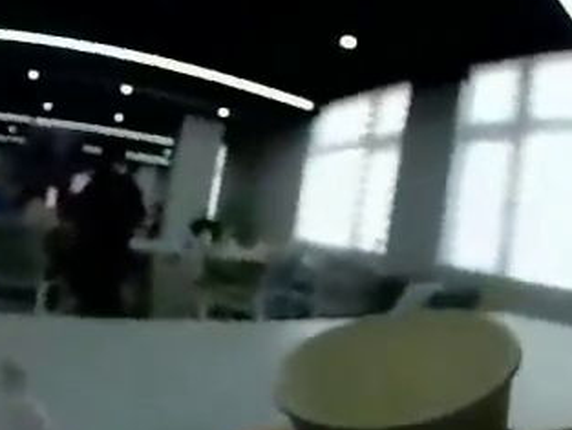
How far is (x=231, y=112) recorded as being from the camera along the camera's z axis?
5544mm

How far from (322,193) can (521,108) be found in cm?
250.5

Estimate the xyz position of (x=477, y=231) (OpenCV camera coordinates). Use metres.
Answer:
(1.413, 0.103, 2.628)

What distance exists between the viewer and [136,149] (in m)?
5.915

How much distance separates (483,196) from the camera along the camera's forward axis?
2.640 metres

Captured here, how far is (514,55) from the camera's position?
2548mm

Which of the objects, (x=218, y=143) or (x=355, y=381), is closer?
(x=355, y=381)

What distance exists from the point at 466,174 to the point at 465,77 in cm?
90.6

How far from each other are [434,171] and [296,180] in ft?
7.389

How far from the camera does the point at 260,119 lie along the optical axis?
5.802 metres

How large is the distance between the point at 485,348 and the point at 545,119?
9.412ft

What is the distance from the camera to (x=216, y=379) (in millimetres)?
690

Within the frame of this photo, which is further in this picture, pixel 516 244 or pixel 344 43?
pixel 344 43

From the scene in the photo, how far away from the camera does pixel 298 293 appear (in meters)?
2.995

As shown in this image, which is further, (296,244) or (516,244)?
(296,244)

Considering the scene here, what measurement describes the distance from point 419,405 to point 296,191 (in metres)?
4.973

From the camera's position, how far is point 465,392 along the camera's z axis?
0.226ft

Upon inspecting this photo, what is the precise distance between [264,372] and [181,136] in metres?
5.369

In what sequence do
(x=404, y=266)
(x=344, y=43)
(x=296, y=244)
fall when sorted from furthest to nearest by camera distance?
(x=296, y=244), (x=404, y=266), (x=344, y=43)

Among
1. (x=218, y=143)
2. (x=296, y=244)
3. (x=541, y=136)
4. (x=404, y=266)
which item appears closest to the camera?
(x=541, y=136)

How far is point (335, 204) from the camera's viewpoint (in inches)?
168.00

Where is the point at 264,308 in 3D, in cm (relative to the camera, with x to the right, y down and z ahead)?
(-17.4, 66.3, 277.7)

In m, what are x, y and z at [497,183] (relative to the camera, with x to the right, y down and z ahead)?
(1.527, -0.264, 2.538)
